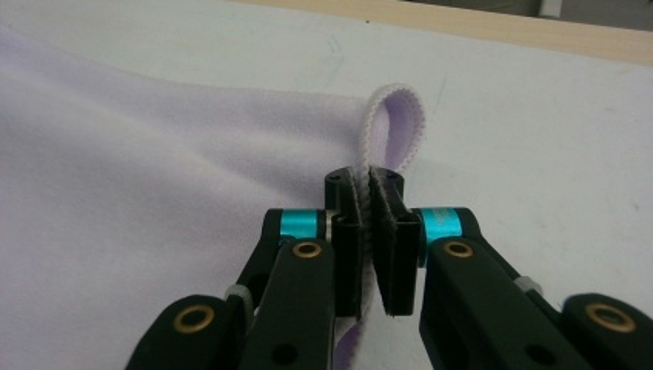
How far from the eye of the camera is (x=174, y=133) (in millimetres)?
176

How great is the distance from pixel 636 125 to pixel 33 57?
1.203 ft

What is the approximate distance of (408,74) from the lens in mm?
219

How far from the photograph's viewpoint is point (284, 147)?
15.3 centimetres

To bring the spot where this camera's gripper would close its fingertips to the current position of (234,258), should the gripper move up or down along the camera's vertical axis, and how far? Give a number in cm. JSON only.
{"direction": "down", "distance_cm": 2.5}

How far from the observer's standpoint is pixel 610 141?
0.576 ft

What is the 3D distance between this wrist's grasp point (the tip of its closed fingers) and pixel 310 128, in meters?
0.053

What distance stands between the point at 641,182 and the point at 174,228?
228mm

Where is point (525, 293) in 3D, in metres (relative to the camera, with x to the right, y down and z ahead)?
(0.037, 0.020, 0.061)

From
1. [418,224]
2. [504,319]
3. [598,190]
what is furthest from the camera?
[598,190]

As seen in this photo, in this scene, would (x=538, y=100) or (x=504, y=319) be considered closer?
(x=504, y=319)

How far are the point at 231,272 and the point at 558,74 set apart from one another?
224 millimetres

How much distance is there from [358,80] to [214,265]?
0.475 ft

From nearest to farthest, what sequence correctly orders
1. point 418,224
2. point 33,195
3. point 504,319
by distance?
point 504,319, point 418,224, point 33,195

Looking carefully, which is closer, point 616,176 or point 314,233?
point 314,233

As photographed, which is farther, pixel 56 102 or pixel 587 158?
pixel 56 102

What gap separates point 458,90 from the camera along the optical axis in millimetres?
207

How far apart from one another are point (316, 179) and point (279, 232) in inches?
2.44

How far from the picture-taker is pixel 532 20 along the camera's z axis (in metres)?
0.273

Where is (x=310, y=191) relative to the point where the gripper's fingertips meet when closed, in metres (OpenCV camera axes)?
(-0.016, -0.003, 0.033)

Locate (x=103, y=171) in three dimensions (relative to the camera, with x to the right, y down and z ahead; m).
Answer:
(-0.119, -0.007, 0.179)

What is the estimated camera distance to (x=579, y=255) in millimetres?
143

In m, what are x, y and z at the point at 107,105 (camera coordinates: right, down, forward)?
(-0.130, -0.047, 0.197)

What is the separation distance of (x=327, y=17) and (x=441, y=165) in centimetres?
16.6

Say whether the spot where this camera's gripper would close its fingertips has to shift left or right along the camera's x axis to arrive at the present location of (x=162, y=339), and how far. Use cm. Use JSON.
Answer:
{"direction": "left", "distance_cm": 3.4}

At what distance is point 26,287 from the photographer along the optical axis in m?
0.156

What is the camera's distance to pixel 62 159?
0.189 m
